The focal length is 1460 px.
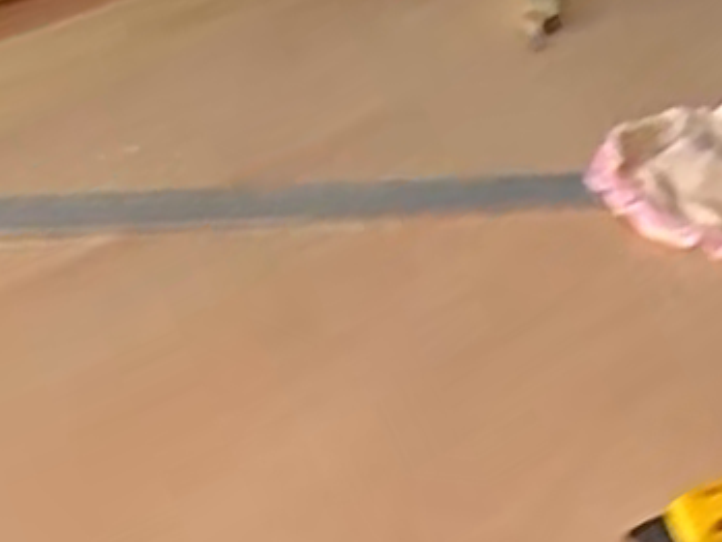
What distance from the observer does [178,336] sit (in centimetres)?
77.6

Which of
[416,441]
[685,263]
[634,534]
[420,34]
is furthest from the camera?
[420,34]

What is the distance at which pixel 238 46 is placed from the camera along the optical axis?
105.1 cm

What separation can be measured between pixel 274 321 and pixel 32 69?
0.34 metres

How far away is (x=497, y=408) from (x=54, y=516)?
0.725ft

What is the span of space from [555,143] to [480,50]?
0.340ft

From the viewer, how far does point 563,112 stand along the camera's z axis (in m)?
0.98

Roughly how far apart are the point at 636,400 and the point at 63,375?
290mm

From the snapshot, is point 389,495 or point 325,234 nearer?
point 389,495

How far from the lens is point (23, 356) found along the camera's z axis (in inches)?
30.07

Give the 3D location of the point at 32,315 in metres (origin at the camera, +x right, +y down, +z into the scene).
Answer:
(-0.179, 0.024, 0.794)

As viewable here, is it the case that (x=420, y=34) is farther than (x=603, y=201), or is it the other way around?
(x=420, y=34)

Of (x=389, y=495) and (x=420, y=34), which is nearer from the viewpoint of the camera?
(x=389, y=495)

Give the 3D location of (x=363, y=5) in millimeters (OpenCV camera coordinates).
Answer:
(2, -199, 1092)

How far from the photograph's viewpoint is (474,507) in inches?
26.10

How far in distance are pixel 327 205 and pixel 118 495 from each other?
252mm

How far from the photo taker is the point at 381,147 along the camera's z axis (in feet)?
3.08

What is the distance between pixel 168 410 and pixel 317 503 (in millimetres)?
100

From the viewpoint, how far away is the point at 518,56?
1.02m

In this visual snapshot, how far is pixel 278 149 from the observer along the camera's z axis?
940mm

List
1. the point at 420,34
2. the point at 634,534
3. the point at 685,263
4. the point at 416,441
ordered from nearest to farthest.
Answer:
the point at 634,534 → the point at 416,441 → the point at 685,263 → the point at 420,34

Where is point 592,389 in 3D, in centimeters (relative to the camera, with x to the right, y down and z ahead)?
(11.6, 6.0, 73.6)

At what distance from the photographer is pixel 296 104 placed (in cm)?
97.7
